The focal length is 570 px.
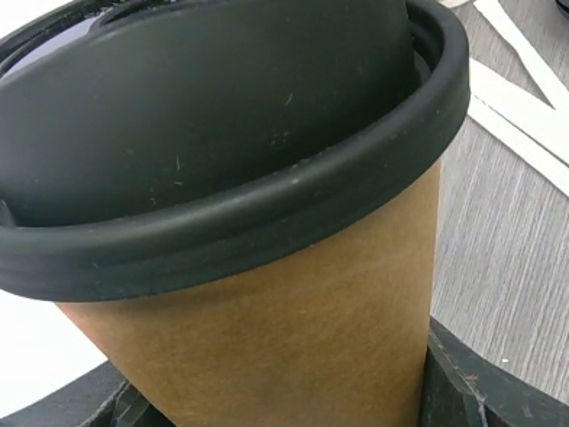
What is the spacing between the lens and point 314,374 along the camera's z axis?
0.088m

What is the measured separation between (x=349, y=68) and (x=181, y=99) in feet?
0.069

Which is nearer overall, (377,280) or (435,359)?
(377,280)

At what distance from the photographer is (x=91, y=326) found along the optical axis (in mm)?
79

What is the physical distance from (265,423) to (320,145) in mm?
50

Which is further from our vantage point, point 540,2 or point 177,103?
point 540,2

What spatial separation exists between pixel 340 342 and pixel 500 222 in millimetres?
284

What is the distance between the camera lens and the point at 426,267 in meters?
0.093

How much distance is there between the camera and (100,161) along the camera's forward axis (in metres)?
0.068

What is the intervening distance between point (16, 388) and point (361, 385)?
61.3 centimetres

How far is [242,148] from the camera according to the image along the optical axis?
2.68 inches

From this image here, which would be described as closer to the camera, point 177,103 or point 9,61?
point 177,103

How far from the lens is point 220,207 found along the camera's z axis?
62mm

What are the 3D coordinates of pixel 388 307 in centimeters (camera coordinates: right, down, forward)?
(1.6, 1.4, 8.6)

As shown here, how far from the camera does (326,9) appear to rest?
67 mm

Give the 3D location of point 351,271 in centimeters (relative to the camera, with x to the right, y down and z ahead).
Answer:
(0.9, 0.8, 7.7)

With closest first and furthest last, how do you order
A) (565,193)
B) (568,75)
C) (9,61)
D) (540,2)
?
(9,61), (565,193), (568,75), (540,2)

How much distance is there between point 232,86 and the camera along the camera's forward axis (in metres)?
0.066

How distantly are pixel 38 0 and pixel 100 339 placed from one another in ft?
2.098

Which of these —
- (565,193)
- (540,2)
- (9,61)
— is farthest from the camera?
(540,2)

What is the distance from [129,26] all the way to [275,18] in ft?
0.052

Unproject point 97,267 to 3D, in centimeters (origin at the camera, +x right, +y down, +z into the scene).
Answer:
(-2.1, 0.6, 6.5)

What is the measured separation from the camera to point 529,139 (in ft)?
1.135
